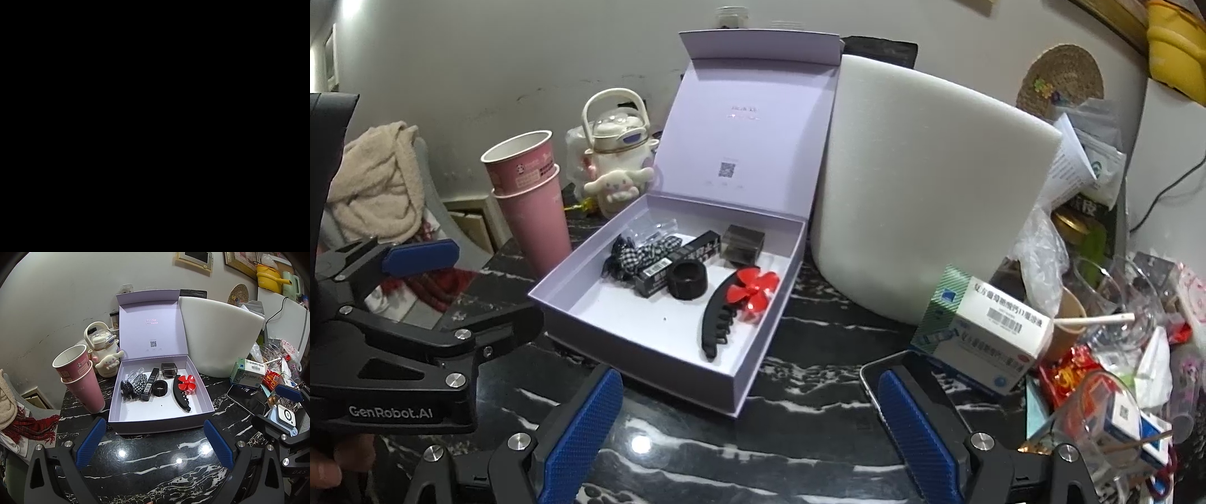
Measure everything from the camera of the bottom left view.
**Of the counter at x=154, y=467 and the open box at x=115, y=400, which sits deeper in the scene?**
open box

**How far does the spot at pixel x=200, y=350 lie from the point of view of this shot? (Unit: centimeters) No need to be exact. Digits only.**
37

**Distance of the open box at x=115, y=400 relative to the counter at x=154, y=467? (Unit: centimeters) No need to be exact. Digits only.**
18

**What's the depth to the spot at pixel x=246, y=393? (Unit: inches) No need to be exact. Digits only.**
12

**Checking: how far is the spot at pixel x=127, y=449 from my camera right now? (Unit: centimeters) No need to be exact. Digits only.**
23

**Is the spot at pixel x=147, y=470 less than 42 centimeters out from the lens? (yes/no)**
yes

